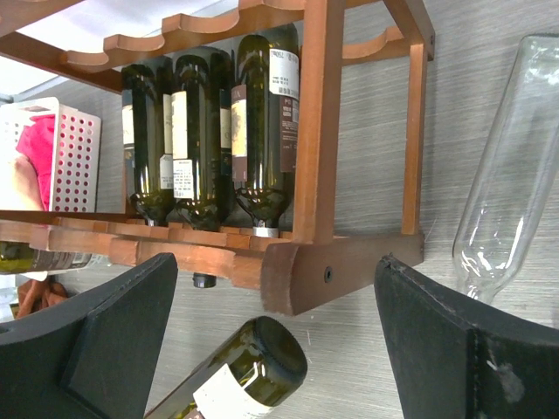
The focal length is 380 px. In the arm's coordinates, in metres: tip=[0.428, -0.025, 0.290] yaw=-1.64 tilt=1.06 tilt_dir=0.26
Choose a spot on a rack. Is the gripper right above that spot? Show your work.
Rack: at (307, 266)
Where the gripper would land: (284, 259)
Gap right in the picture ≈ 0.005 m
Gap up in the picture ≈ -0.003 m
Picture right, in the arm's axes = (cos(yaw), sin(yaw)) = (cos(-1.64), sin(-1.64)) = (-0.069, -0.998)
Picture up, in the arm's axes = (-sin(yaw), cos(yaw)) = (0.998, -0.069)
Move = gap right × picture right + gap up × picture up = 0.005 × (-0.069, -0.998) + (-0.003) × (0.998, -0.069) = (-0.003, -0.005) m
Target = tip + move = (0.428, -0.025) + (-0.003, -0.005) = (0.425, -0.030) m
Length of the move = √((-0.003)² + (-0.005)²) = 0.006 m
Lined up (within 0.02 m)? 0.006 < 0.02, so yes
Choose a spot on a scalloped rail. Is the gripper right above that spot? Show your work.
Scalloped rail: at (188, 30)
Where the gripper would land: (284, 259)
Gap right in the picture ≈ -0.169 m
Gap up in the picture ≈ 0.215 m
Picture right, in the arm's axes = (cos(yaw), sin(yaw)) = (cos(-1.64), sin(-1.64)) = (-0.069, -0.998)
Picture up, in the arm's axes = (-sin(yaw), cos(yaw)) = (0.998, -0.069)
Move = gap right × picture right + gap up × picture up = -0.169 × (-0.069, -0.998) + 0.215 × (0.998, -0.069) = (0.226, 0.154) m
Target = tip + move = (0.428, -0.025) + (0.226, 0.154) = (0.654, 0.129) m
Length of the move = √(0.226² + 0.154²) = 0.273 m
Lined up (within 0.02 m)? 0.273 ≥ 0.02, so no
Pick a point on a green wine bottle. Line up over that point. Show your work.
Green wine bottle: at (149, 74)
Where the gripper would land: (284, 259)
Gap right in the picture ≈ -0.299 m
Gap up in the picture ≈ 0.230 m
Picture right, in the arm's axes = (cos(yaw), sin(yaw)) = (cos(-1.64), sin(-1.64)) = (-0.069, -0.998)
Picture up, in the arm's axes = (-sin(yaw), cos(yaw)) = (0.998, -0.069)
Move = gap right × picture right + gap up × picture up = -0.299 × (-0.069, -0.998) + 0.230 × (0.998, -0.069) = (0.250, 0.283) m
Target = tip + move = (0.428, -0.025) + (0.250, 0.283) = (0.678, 0.258) m
Length of the move = √(0.250² + 0.283²) = 0.378 m
Lined up before moving (within 0.02 m)? 0.378 ≥ 0.02, so no
